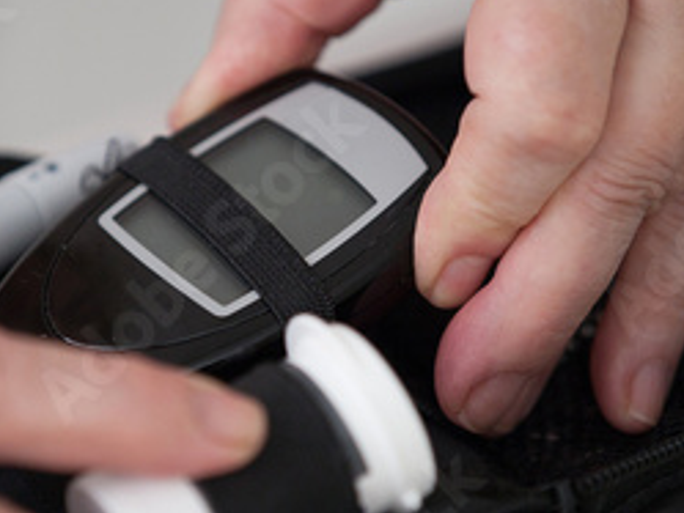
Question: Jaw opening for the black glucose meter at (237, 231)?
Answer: approx. 4.3 cm

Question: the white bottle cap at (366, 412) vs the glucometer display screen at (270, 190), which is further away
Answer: the glucometer display screen

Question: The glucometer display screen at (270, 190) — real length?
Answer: approx. 4.1 cm

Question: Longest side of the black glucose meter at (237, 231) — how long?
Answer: approx. 8.8 cm

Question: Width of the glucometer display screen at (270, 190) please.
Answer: approx. 2.7 cm

